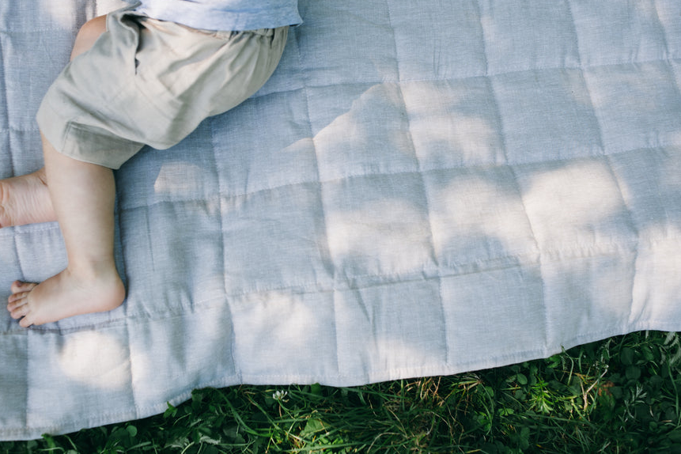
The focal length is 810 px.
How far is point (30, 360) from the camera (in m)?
0.842
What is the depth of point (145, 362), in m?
0.847
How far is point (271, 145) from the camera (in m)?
0.891
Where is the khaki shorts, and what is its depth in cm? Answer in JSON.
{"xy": [152, 85], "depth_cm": 79.4}
